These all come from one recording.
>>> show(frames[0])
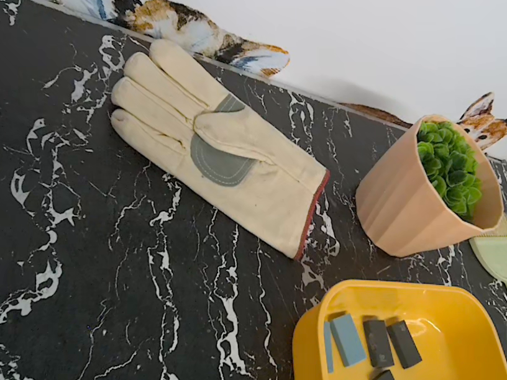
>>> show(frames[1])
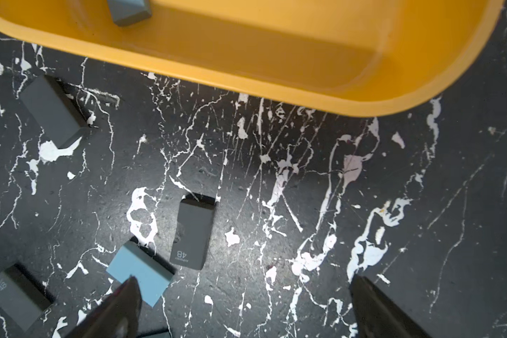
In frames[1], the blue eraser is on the left.
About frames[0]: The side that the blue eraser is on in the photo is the right.
